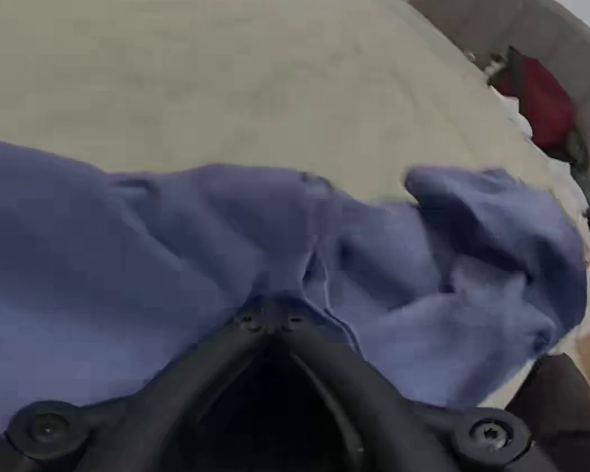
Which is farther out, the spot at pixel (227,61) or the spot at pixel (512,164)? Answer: The spot at pixel (512,164)
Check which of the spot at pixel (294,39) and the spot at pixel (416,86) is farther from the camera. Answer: The spot at pixel (416,86)
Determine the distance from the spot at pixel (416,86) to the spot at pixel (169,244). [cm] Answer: 42.0 centimeters
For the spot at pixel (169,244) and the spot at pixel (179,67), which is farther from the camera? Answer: The spot at pixel (179,67)
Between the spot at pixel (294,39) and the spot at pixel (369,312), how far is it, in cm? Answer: 29.4 centimeters
